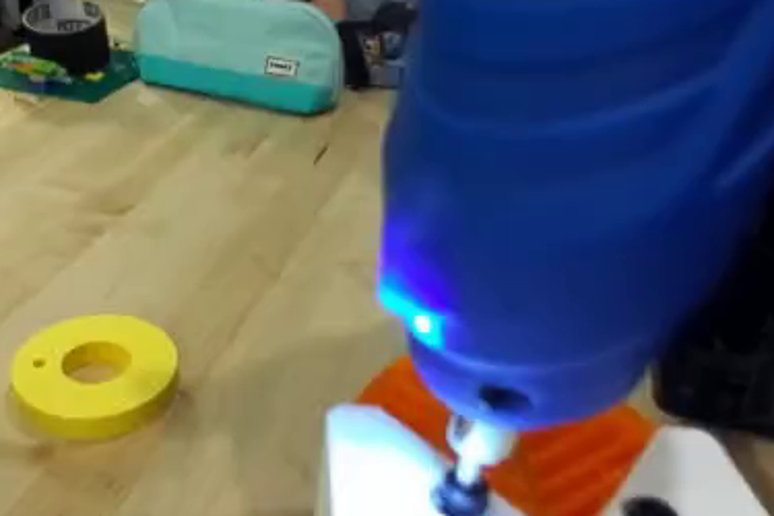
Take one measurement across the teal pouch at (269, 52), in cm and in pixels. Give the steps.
Real size ≈ 22.3 cm
Endpoints: (137, 36), (342, 62)
Apparent size = sqrt((342 - 137)^2 + (62 - 36)^2) = 207 px
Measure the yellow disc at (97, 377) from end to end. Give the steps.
Real size ≈ 8.7 cm
Endpoints: (11, 377), (176, 377)
Apparent size = 176 - 11 = 165 px
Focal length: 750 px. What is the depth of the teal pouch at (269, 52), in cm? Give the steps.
Distance = focal length * real size / apparent size = 750 * 22.3 / 207 = 80.8 cm
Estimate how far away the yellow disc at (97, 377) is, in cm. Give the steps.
Distance = focal length * real size / apparent size = 750 * 8.7 / 165 = 39.5 cm
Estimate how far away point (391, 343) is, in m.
0.468
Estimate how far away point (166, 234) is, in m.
0.562
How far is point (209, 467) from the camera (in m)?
0.376
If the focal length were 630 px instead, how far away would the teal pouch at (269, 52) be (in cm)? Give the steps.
Distance = focal length * real size / apparent size = 630 * 22.3 / 207 = 67.9 cm
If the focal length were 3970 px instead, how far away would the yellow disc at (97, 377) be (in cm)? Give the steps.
Distance = focal length * real size / apparent size = 3970 * 8.7 / 165 = 209.3 cm
